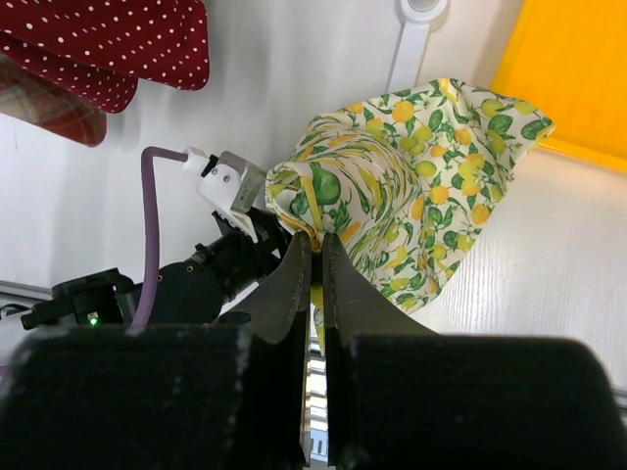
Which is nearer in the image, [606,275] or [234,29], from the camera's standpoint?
[606,275]

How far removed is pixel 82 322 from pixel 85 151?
0.38 metres

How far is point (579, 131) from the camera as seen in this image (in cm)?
44.7

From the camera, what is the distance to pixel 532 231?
0.45 m

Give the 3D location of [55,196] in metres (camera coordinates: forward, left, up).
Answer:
(0.584, 0.418, 0.049)

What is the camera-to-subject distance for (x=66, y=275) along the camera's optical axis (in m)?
0.57

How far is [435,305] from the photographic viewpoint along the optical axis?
1.519 ft

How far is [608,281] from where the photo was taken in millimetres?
429

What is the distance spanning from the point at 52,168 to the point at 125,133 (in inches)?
5.61

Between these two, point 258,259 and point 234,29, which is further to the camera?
point 234,29

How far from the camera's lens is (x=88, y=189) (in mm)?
575

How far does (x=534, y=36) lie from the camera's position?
459 mm

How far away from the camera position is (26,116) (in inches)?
14.09

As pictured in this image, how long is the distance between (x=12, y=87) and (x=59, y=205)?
298 mm

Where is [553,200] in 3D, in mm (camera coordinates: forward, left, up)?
(450, -298, 33)

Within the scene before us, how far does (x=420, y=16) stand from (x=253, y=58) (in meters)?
0.24

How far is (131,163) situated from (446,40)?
494 millimetres

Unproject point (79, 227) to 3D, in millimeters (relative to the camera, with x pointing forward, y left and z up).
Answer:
(570, 369, -1)

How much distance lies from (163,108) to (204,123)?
75 millimetres

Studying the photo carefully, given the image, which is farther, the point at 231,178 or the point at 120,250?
the point at 120,250

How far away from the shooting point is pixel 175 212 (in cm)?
54.6
